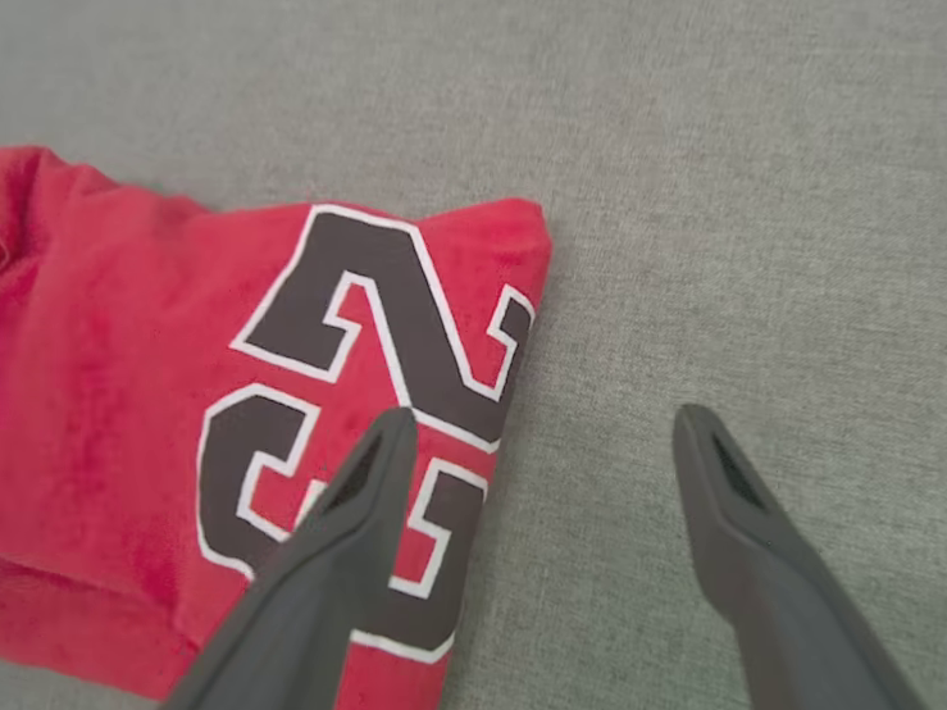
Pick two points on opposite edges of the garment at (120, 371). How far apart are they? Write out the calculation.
Actual size ≈ 14.2 cm
Endpoints: (46, 667), (165, 197)
Size in pixels = √((165 - 46)² + (667 - 197)²) = 485 px
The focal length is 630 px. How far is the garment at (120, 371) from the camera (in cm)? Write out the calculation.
Distance = focal length · actual size / size in pixels = 630 · 14.2 / 485 = 18.4 cm
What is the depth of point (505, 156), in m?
0.220
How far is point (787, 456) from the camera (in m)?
0.161
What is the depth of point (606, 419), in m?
0.175
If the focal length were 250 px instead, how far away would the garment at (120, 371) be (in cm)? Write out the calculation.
Distance = focal length · actual size / size in pixels = 250 · 14.2 / 485 = 7.3 cm
